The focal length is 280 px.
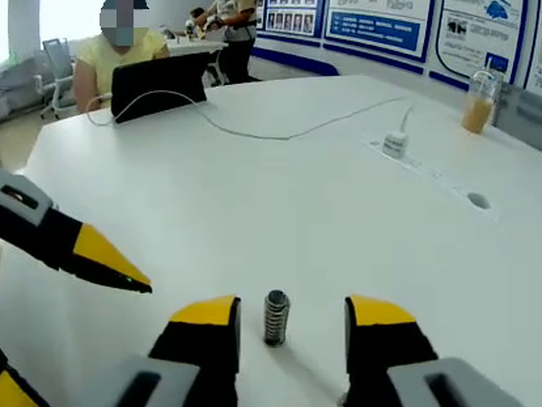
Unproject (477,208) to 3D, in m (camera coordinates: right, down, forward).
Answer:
(0.293, 0.017, 0.315)

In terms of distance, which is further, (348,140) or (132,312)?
(348,140)

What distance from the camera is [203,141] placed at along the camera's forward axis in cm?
43.6

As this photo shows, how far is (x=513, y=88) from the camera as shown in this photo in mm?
977

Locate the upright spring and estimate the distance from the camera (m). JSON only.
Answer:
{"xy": [275, 316], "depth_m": 0.155}

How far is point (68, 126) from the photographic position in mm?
480

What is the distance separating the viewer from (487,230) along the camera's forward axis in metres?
0.28

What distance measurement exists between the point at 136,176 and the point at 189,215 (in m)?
0.12

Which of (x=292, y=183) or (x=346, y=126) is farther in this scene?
(x=346, y=126)

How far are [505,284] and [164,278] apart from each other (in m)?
0.34

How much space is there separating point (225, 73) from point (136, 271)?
2.38 m

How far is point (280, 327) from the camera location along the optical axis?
6.53 inches

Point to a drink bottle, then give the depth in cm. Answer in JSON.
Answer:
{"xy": [478, 101], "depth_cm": 53.2}

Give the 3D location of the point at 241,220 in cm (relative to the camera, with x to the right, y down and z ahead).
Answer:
(-3.1, 1.8, 28.9)

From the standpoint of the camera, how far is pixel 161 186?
32.9 centimetres

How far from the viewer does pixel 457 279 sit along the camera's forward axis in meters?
0.22

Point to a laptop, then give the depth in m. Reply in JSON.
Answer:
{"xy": [162, 85], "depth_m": 0.522}

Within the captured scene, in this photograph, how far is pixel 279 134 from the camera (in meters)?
0.47

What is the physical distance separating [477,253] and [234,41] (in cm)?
234.8

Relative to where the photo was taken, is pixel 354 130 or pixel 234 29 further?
pixel 234 29
